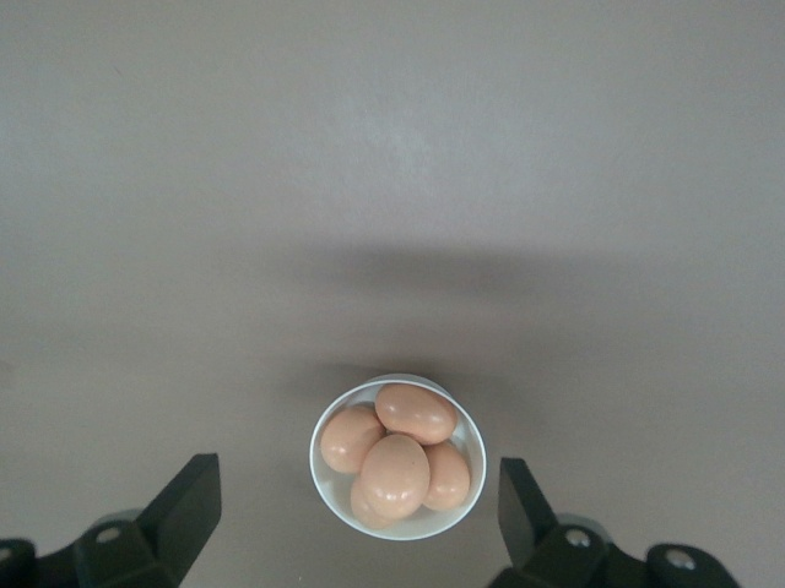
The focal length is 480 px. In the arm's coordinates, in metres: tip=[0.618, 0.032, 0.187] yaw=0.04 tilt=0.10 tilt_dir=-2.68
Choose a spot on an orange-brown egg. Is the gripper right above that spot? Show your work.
Orange-brown egg: at (352, 431)
Going straight down, the gripper lands at: (401, 336)
Offset right in the image ≈ -0.031 m
Offset up in the image ≈ -0.056 m
Image right, in the arm's axes = (cos(yaw), sin(yaw)) = (cos(0.04), sin(0.04)) = (0.999, 0.040)
Image up, in the arm's axes = (-sin(yaw), cos(yaw)) = (-0.040, 0.999)
Move = offset right * image right + offset up * image up = -0.031 * (0.999, 0.040) + (-0.056) * (-0.040, 0.999) = (-0.029, -0.057) m
Target = tip + move = (0.618, 0.032) + (-0.029, -0.057) = (0.589, -0.025) m
Distance to move = sqrt((-0.029)^2 + (-0.057)^2) = 0.064 m
Lined up (within 0.02 m)? 0.064 >= 0.02, so no
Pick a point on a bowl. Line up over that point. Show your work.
Bowl: at (426, 523)
Going straight down, the gripper lands at: (401, 336)
Offset right in the image ≈ 0.018 m
Offset up in the image ≈ -0.125 m
Image right, in the arm's axes = (cos(yaw), sin(yaw)) = (cos(0.04), sin(0.04)) = (0.999, 0.040)
Image up, in the arm's axes = (-sin(yaw), cos(yaw)) = (-0.040, 0.999)
Move = offset right * image right + offset up * image up = 0.018 * (0.999, 0.040) + (-0.125) * (-0.040, 0.999) = (0.023, -0.124) m
Target = tip + move = (0.618, 0.032) + (0.023, -0.124) = (0.641, -0.092) m
Distance to move = sqrt(0.023^2 + (-0.124)^2) = 0.126 m
Lined up before the move (within 0.02 m)? 0.126 >= 0.02, so no
